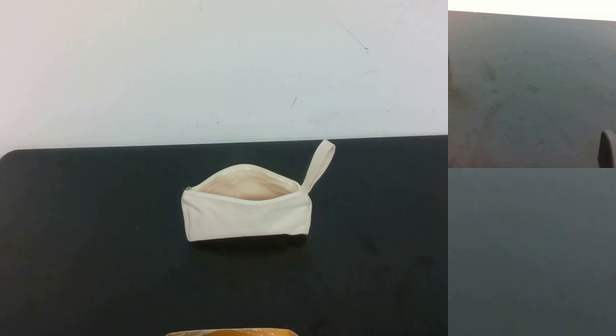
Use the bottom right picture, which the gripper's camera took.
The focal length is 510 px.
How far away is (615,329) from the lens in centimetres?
37.6

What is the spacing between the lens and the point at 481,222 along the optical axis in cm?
48.4

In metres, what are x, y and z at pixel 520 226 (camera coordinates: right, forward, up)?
(-0.010, 0.480, 0.024)

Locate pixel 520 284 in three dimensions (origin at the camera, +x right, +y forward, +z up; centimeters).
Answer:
(-0.9, 41.0, -2.6)

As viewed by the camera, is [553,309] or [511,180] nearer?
[553,309]

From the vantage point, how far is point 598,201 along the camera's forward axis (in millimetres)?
524

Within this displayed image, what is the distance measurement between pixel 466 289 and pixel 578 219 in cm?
14.6

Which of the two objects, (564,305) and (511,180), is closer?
(564,305)

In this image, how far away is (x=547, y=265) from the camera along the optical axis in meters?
0.433

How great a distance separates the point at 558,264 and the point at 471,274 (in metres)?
0.073

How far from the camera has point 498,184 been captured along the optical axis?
546 millimetres

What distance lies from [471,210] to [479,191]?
3.8 cm

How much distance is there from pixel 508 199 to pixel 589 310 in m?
0.174

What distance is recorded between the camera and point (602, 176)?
567 millimetres

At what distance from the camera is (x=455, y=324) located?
1.213ft

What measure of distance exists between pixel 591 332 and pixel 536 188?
0.212m

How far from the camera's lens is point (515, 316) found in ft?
1.251

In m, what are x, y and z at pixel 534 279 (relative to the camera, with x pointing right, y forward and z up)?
(0.002, 0.417, -0.022)

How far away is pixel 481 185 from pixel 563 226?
0.111m

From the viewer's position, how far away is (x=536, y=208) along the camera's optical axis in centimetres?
50.8
